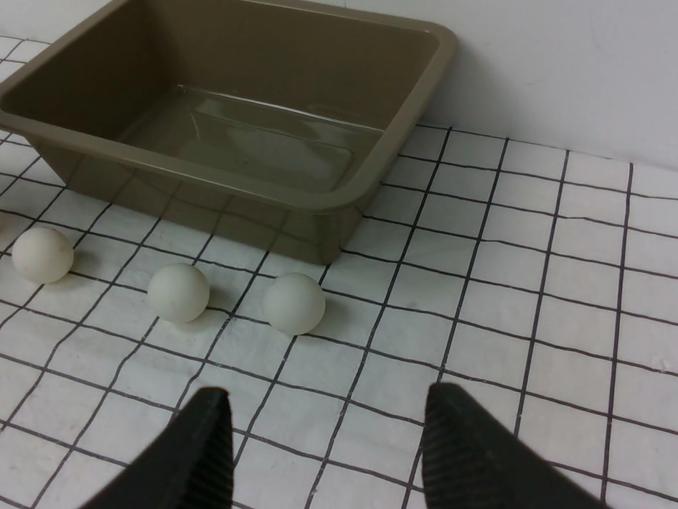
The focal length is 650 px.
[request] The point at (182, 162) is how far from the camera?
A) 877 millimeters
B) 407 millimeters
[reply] B) 407 millimeters
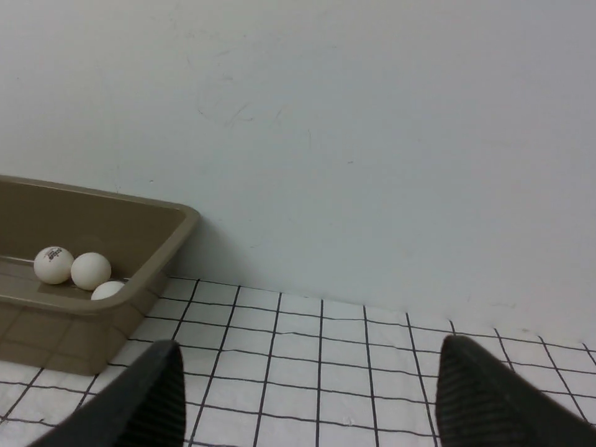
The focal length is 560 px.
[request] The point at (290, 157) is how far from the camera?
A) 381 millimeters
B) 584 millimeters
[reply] B) 584 millimeters
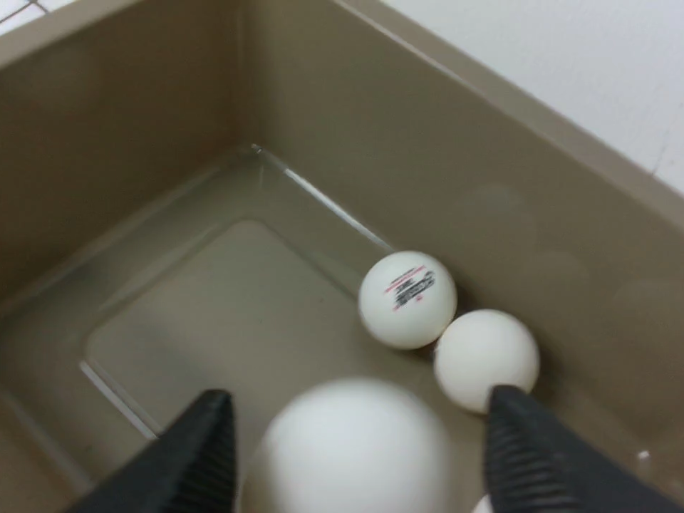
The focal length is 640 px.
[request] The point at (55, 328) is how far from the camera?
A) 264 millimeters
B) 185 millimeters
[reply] A) 264 millimeters
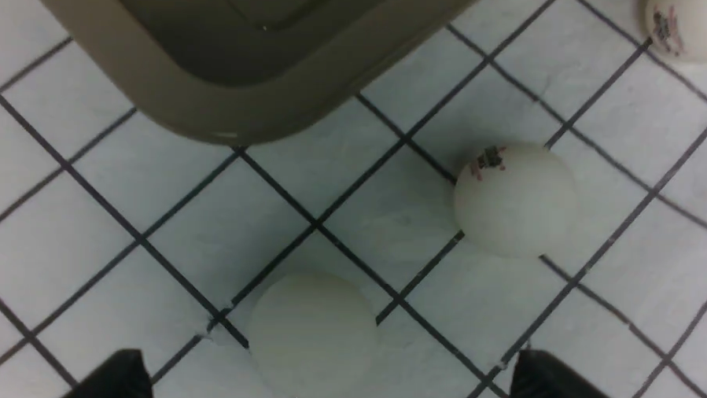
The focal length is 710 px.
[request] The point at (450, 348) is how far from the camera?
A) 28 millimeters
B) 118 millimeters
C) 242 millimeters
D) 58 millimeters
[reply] C) 242 millimeters
